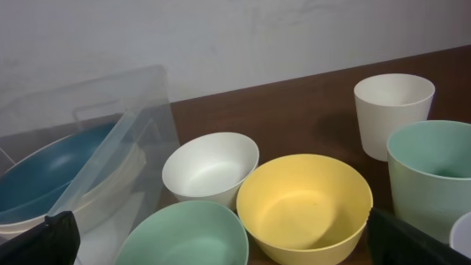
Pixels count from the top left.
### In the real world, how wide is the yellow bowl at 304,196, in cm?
Around 11.7 centimetres, I'd say.

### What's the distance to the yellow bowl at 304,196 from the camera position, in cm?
About 31.7 centimetres from the camera.

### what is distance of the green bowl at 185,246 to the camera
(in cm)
Estimated at 29.7 centimetres.

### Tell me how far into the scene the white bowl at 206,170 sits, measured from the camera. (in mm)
Close to 402 millimetres.

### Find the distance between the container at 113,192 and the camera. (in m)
Approximately 0.282 metres.

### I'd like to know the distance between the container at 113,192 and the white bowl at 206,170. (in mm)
Roughly 150 millimetres in a straight line.

